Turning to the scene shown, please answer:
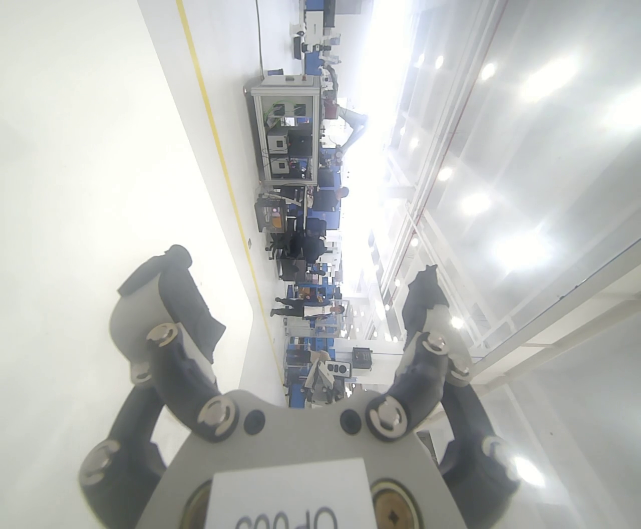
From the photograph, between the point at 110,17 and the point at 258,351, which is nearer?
the point at 110,17

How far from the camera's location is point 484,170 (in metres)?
4.541

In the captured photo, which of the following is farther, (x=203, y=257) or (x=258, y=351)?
(x=258, y=351)

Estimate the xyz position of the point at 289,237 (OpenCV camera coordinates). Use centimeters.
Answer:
(-36.4, -48.9, 423.3)

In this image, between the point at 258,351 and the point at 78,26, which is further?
the point at 258,351

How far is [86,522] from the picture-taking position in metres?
0.266

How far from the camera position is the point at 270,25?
3.557 meters

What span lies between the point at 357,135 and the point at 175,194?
355.2 cm

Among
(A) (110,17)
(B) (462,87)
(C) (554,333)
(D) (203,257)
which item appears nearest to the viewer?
(A) (110,17)

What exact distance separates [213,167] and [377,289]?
6.472m

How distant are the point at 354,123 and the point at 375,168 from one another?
358.7cm

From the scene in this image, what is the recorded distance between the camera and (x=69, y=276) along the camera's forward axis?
24.3cm

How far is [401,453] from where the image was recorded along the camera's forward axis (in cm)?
5.3

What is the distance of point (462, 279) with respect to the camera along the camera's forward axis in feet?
17.157

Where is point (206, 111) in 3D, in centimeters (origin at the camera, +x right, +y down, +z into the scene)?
(-86.3, -127.2, 188.5)

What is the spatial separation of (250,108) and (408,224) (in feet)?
18.039

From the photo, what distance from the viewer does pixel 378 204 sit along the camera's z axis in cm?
683.1

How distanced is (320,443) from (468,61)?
6.916 m

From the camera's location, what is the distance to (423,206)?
6.351 meters

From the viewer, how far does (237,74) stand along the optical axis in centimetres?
251.8

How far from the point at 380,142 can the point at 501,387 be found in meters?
6.558

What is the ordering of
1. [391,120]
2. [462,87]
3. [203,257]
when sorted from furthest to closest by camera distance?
1. [391,120]
2. [462,87]
3. [203,257]

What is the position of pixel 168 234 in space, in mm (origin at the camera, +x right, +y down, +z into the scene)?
(-256, -52, 407)
